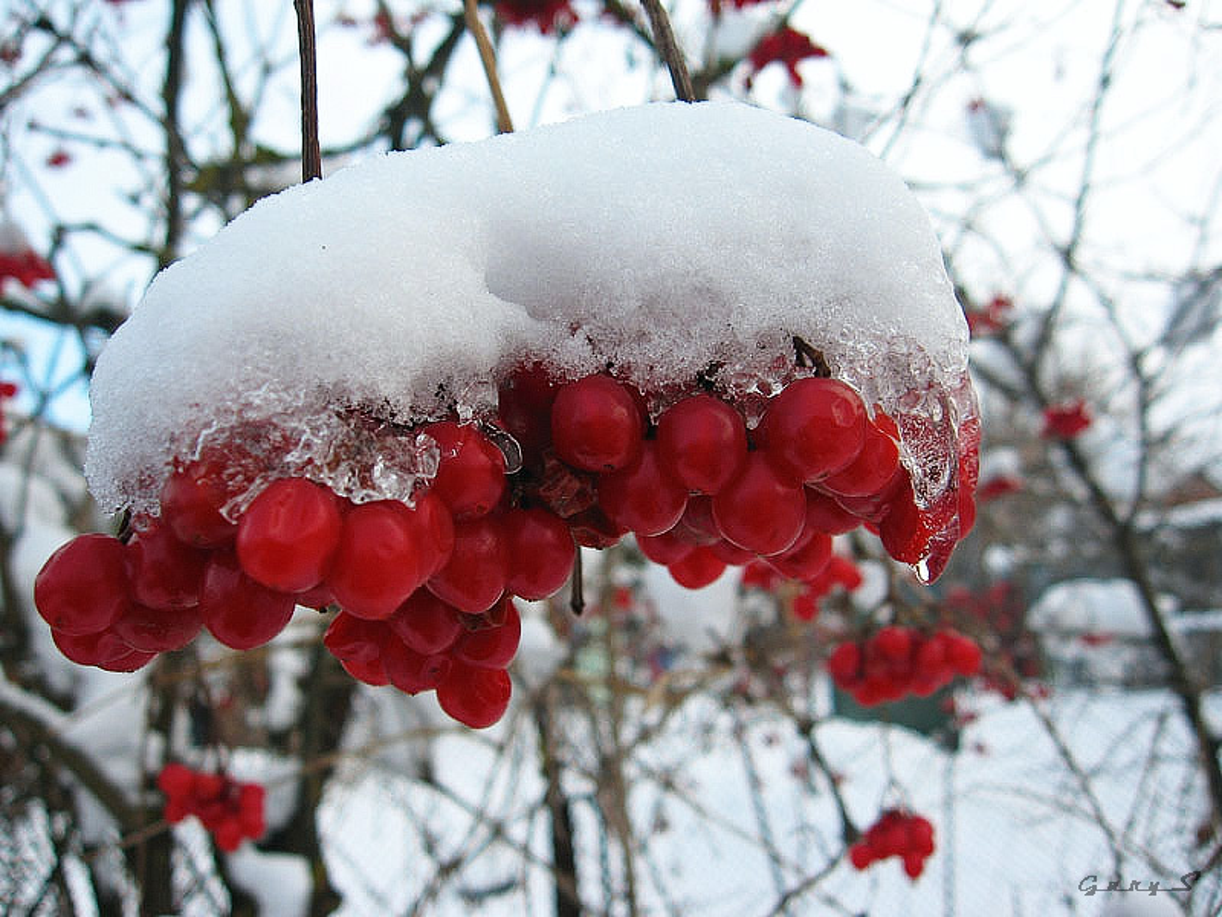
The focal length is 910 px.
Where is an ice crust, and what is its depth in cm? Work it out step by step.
Position in the image: (532, 286)
Endpoints: (104, 353), (929, 225)
Size in the image = sqrt((929 - 104)**2 + (353 - 225)**2) = 835 px
Real size ~ 8.3 cm
Distance from the camera = focal length * real size / size in the image = 910 * 8.3 / 835 = 9.0 cm
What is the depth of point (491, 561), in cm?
8.5
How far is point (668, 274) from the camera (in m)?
0.09
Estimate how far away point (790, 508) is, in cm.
8.7
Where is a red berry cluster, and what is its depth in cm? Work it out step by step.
Position in the image: (486, 532)
Endpoints: (35, 601), (967, 471)
Size in the image = sqrt((967 - 35)**2 + (601 - 471)**2) = 941 px
Real size ~ 8.9 cm
Distance from the camera = focal length * real size / size in the image = 910 * 8.9 / 941 = 8.6 cm
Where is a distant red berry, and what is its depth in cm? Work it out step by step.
Position in the image: (813, 428)
Endpoints: (770, 462), (856, 393)
Size in the image = sqrt((856 - 770)**2 + (462 - 393)**2) = 110 px
Real size ~ 1.0 cm
Distance from the camera = focal length * real size / size in the image = 910 * 1.0 / 110 = 8.3 cm
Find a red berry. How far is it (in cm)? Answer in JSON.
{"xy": [378, 560], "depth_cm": 7.3}
